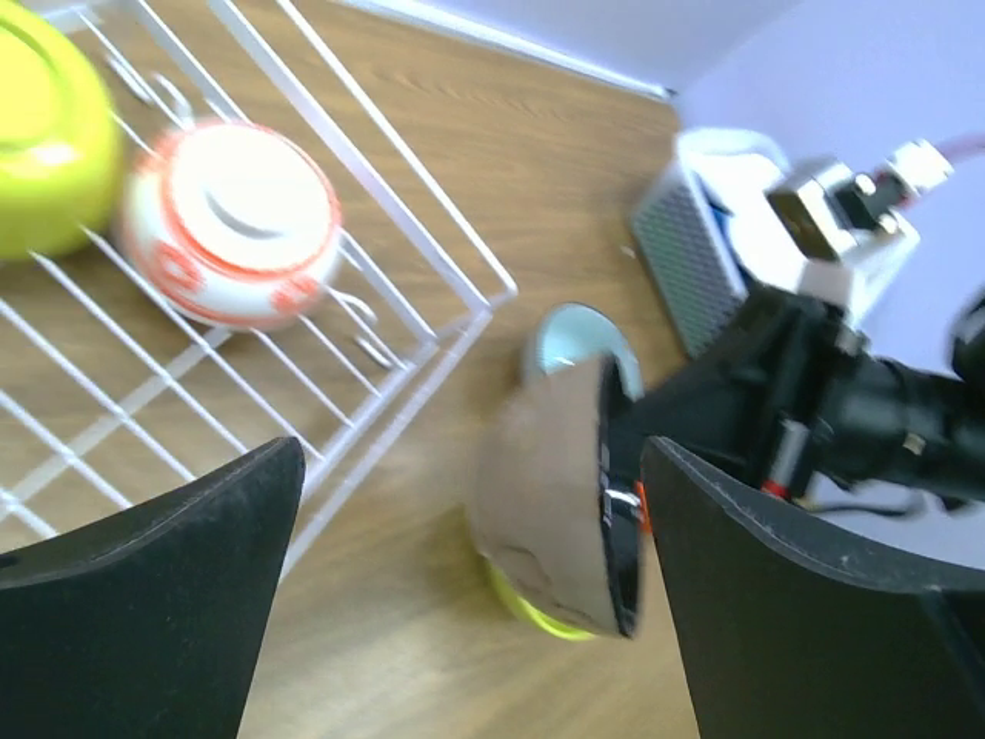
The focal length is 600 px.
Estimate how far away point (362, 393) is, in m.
0.405
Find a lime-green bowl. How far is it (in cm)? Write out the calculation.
Location: (59, 131)
Edge pixels: (61, 34), (61, 253)
Span in pixels = 253 - 34 = 219 px
Real span ≈ 9.2 cm
Distance from the camera = focal length · real span / span in pixels = 600 · 9.2 / 219 = 25.2 cm
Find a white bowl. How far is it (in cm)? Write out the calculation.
Location: (231, 216)
Edge pixels: (163, 295), (305, 154)
Span in pixels = √((305 - 163)² + (295 - 154)²) = 200 px
Real span ≈ 9.8 cm
Distance from the camera = focal length · real span / span in pixels = 600 · 9.8 / 200 = 29.4 cm
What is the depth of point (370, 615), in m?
0.364
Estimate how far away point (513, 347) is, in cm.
50.5
